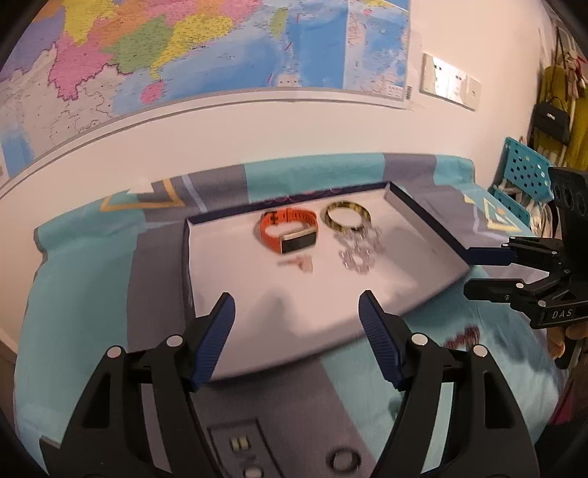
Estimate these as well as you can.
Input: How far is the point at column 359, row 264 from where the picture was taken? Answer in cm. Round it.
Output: 24
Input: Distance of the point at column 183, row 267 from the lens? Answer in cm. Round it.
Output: 19
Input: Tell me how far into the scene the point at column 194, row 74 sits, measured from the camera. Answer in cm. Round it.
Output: 21
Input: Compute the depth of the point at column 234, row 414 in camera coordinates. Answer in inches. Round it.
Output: 5
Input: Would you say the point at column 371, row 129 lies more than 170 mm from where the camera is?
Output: Yes
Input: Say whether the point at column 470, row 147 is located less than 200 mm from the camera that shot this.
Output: No
